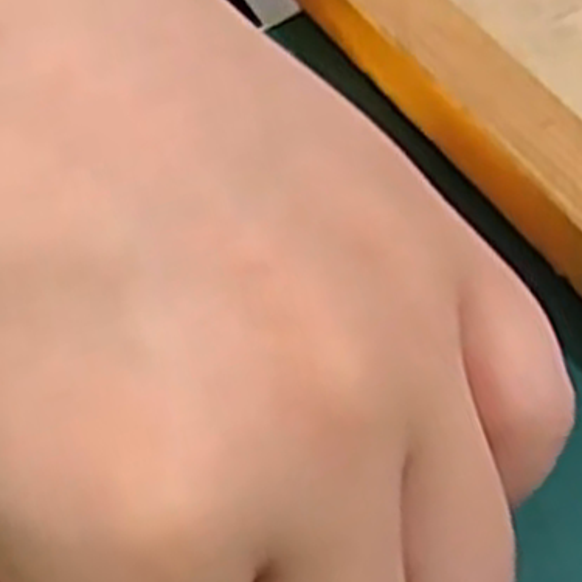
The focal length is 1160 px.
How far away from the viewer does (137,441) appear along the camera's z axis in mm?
104

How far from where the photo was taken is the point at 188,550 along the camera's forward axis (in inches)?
4.13

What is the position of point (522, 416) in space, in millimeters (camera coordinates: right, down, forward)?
(27, 15, 140)

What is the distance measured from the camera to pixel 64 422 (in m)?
0.105

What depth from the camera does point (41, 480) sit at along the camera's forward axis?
0.344 ft

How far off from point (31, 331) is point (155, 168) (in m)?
0.022

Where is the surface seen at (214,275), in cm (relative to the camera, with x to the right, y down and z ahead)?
(-0.7, -0.2, 11.2)

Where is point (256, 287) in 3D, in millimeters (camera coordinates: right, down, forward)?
(-3, 0, 113)

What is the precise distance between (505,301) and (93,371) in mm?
55

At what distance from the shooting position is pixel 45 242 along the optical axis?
0.109m

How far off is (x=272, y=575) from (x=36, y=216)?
0.041 metres

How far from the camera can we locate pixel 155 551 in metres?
0.104

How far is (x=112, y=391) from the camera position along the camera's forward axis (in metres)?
0.105

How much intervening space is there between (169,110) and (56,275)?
24mm

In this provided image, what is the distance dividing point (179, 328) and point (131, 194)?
15 mm

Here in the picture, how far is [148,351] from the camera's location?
10.7 centimetres

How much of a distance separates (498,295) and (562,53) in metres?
0.130

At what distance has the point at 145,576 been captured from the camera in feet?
0.344
